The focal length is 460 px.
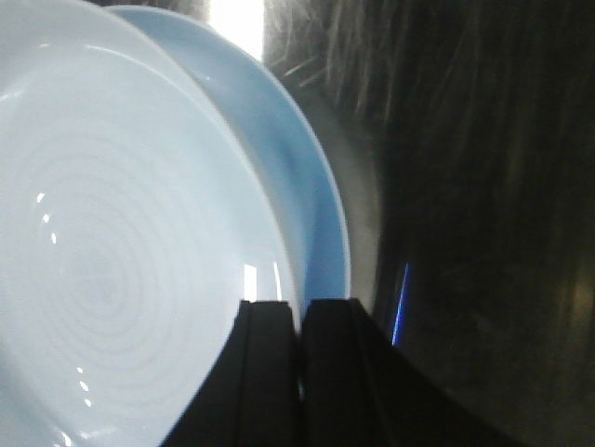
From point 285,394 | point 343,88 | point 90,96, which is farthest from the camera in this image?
point 343,88

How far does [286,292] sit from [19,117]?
110 mm

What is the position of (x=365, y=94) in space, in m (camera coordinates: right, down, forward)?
(0.025, -0.041, 0.166)

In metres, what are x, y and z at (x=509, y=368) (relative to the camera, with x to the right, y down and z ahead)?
(0.072, 0.055, 0.158)

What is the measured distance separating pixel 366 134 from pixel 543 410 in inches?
4.38

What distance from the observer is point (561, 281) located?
15.0 cm

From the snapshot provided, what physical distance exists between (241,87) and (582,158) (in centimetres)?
11.7

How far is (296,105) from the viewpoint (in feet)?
0.566

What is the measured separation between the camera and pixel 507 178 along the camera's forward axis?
153mm

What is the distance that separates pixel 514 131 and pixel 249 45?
10.0 cm

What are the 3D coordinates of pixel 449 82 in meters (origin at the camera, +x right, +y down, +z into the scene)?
(0.052, -0.043, 0.156)

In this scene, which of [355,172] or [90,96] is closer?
[90,96]

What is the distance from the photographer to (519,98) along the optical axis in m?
0.150

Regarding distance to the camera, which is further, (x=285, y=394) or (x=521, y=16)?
(x=521, y=16)

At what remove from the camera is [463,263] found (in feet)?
0.525

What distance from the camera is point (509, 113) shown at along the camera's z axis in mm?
151

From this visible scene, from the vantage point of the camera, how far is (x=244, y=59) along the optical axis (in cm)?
17.5

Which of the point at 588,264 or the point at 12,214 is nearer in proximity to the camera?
the point at 588,264

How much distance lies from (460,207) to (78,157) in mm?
131

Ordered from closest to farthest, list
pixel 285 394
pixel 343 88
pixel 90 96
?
pixel 285 394, pixel 90 96, pixel 343 88

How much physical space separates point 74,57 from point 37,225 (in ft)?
0.203

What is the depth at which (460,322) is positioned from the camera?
0.533 feet

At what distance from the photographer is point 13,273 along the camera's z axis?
17.4 cm
